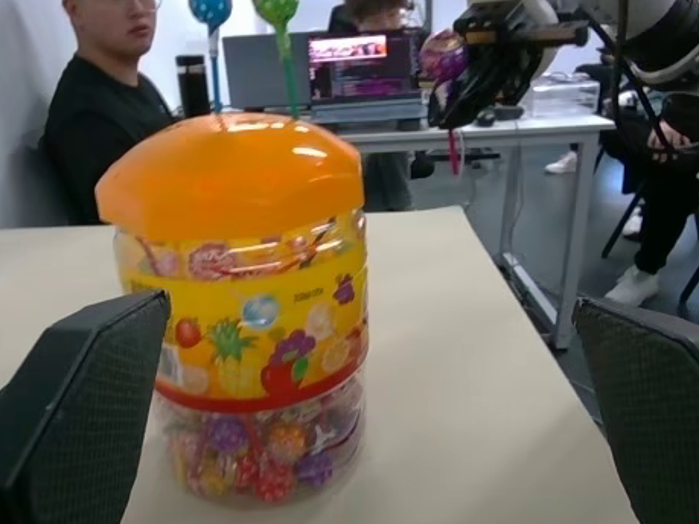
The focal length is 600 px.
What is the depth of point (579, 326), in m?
0.10
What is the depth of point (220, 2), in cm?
37.6
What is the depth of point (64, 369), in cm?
6.7
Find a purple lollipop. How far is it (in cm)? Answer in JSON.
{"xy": [229, 434], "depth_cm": 34.1}
